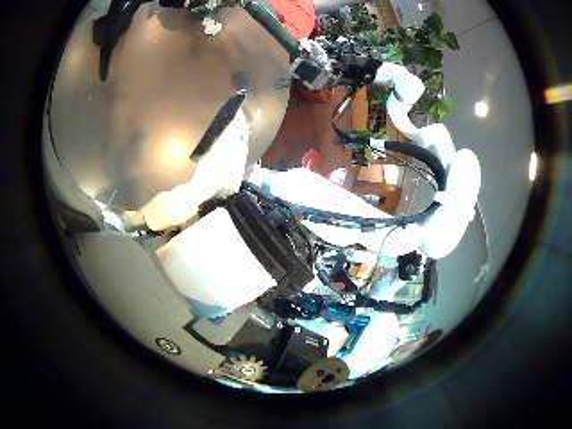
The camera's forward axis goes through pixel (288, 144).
Q1. How far does pixel (210,104) lie from the point of view of this shot?
[a] 30.6 cm
[b] 52.1 cm
A1. a

Q2. Do you think pixel (304,113) or pixel (286,134) is closer to the camera?
[a] pixel (304,113)
[b] pixel (286,134)
A2. b

Q3. What distance separates pixel (353,72) from the camera?
[a] 35.3 cm
[b] 20.6 cm
A3. a

Q4. Which of the two, pixel (236,61) or pixel (190,129), is further from the camera?
[a] pixel (190,129)
[b] pixel (236,61)
A4. b

Q5. Depth of pixel (319,122) from the viewer?
[a] 274.8 cm
[b] 401.3 cm
A5. a

